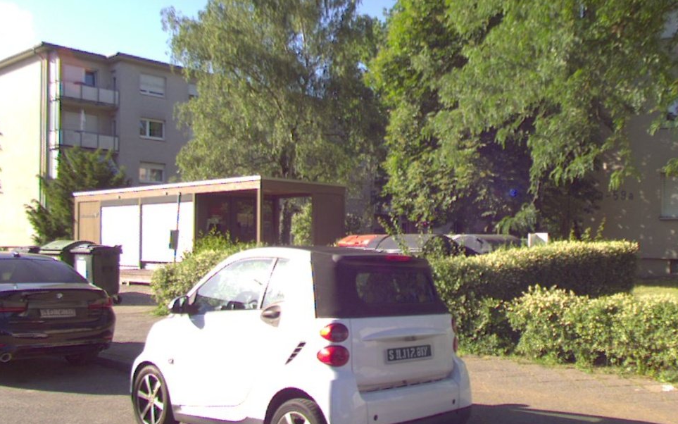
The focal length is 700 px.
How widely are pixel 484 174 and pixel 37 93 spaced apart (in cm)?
3148

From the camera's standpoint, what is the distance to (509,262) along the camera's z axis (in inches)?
404

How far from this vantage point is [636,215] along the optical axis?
21.8 metres

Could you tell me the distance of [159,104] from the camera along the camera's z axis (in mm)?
44493

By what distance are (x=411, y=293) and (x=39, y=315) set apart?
16.7ft

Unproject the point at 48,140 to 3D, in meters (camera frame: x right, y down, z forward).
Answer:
(-16.31, -3.88, 40.70)

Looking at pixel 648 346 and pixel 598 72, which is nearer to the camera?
pixel 648 346

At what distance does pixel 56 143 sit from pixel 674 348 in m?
38.2

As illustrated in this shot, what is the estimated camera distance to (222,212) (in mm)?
26351

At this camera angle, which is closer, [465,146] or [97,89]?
[465,146]

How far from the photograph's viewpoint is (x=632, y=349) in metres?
7.63

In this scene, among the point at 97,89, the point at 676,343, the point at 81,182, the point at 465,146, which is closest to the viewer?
the point at 676,343

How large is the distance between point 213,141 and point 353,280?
26.8m

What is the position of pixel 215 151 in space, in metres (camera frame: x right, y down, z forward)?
(-4.78, -2.29, 27.95)

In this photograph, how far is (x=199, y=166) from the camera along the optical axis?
95.0 feet

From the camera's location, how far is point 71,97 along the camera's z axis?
40.7 metres

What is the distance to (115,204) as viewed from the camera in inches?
991

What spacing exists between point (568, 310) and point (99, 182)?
82.4 ft

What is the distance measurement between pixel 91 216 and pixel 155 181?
18.3 metres

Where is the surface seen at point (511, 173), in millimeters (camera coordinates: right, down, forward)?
(4739, -1016, 19020)

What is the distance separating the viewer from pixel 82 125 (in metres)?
41.0

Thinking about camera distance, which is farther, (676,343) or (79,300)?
(79,300)

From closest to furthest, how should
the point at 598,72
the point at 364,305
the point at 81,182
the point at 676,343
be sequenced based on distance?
the point at 364,305 < the point at 676,343 < the point at 598,72 < the point at 81,182
